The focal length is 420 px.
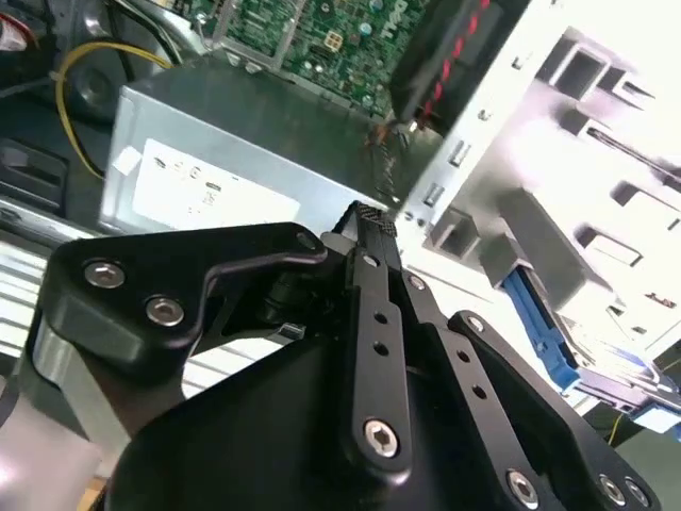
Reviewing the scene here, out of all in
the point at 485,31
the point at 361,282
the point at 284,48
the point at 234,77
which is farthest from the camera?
the point at 284,48

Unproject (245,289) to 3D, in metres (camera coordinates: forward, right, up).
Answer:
(0.098, -0.022, -0.008)

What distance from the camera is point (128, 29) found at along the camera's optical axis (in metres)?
0.308

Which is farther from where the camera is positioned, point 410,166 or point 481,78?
point 410,166

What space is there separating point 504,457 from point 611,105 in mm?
347

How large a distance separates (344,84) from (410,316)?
0.250 meters

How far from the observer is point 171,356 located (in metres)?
0.068

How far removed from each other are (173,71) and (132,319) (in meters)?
0.205

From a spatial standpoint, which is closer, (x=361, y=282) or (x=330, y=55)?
(x=361, y=282)

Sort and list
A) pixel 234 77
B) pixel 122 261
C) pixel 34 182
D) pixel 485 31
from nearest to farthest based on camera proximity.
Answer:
pixel 122 261
pixel 485 31
pixel 34 182
pixel 234 77

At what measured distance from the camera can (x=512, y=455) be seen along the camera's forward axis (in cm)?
7.1

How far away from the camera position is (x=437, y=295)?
1.439 feet

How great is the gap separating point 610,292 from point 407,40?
0.214 metres

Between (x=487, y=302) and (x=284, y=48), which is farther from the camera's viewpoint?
(x=487, y=302)

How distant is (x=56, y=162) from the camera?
21.6cm

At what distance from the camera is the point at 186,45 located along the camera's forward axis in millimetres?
314

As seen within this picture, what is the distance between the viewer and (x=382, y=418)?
0.067 meters

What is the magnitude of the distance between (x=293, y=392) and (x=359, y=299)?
0.094 feet

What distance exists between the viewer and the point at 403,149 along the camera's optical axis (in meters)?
0.284

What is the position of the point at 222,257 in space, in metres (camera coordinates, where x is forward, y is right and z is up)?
(0.091, -0.025, -0.001)

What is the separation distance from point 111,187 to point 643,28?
1.222 feet

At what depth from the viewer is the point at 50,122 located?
311 mm

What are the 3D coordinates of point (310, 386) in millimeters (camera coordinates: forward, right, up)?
(77, -5, -24)
